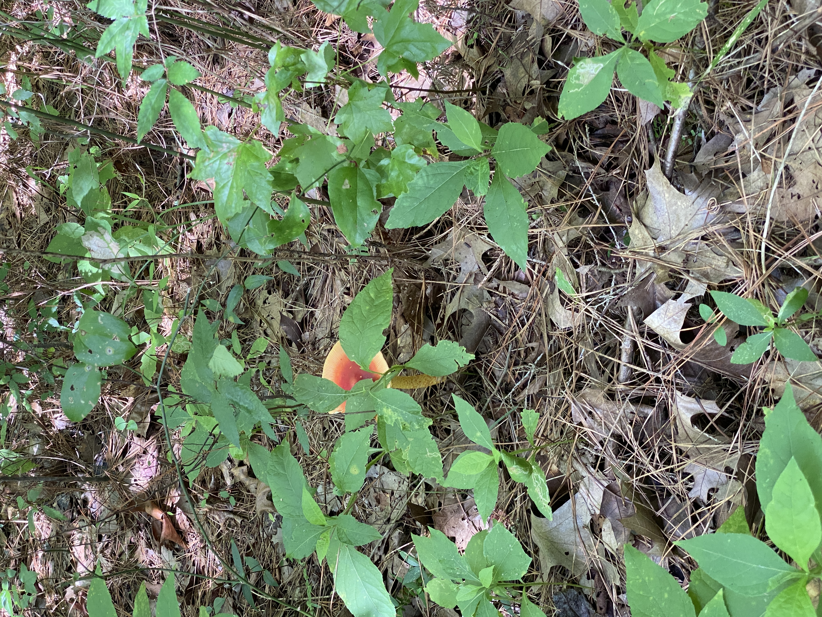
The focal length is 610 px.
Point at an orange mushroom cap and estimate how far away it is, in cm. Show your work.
Location: (349, 370)
Opposite edges: (322, 373), (387, 367)
Size in the image = sqrt((387 - 322)^2 + (373 - 367)^2) = 65 px
Real size: about 6.8 cm
Distance from the camera = focal length * real size / size in the image = 610 * 6.8 / 65 = 63.8 cm
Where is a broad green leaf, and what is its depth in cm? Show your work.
Location: (738, 561)
Opposite edges: (674, 543), (797, 574)
Size in the image = sqrt((797 - 674)^2 + (574 - 543)^2) = 127 px
Real size: about 7.9 cm
Distance from the camera = focal length * real size / size in the image = 610 * 7.9 / 127 = 37.9 cm
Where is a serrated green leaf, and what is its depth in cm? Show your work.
Location: (793, 515)
Opposite edges: (787, 461), (802, 568)
Size in the image = sqrt((802 - 787)^2 + (568 - 461)^2) = 108 px
Real size: about 6.3 cm
Distance from the camera = focal length * real size / size in the image = 610 * 6.3 / 108 = 35.6 cm
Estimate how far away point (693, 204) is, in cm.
49.5
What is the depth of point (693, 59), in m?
0.48
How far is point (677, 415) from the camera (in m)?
0.51
